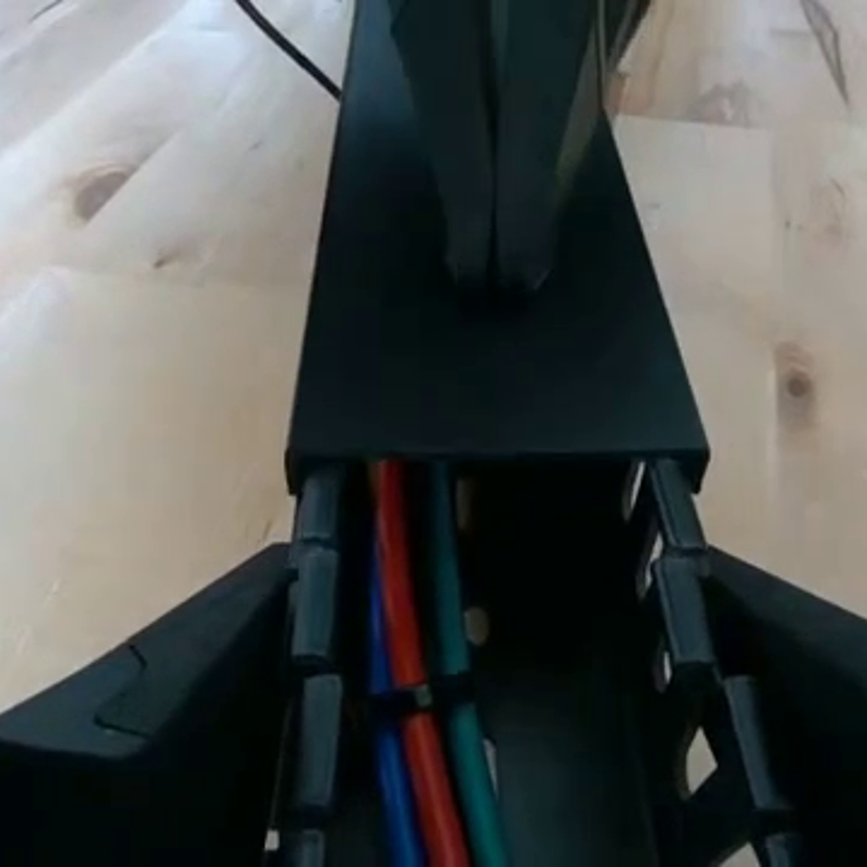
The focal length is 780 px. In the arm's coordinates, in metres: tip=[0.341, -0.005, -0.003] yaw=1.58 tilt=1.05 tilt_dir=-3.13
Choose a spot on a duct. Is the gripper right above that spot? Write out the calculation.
Duct: pixel (492, 316)
Going straight down, the gripper lands at: (493, 611)
Gap right in the image ≈ -0.001 m
Gap up in the image ≈ 0.034 m
Image right, in the arm's axes = (cos(yaw), sin(yaw)) = (cos(1.58), sin(1.58)) = (-0.009, 1.000)
Image up, in the arm's axes = (-sin(yaw), cos(yaw)) = (-1.000, -0.009)
Move = gap right × image right + gap up × image up = -0.001 × (-0.009, 1.000) + 0.034 × (-1.000, -0.009) = (-0.034, -0.001) m
Goal = tip + move = (0.341, -0.005) + (-0.034, -0.001) = (0.307, -0.006) m
Distance to move = √((-0.034)² + (-0.001)²) = 0.034 m
Lined up (within 0.02 m)? 0.034 ≥ 0.02, so no
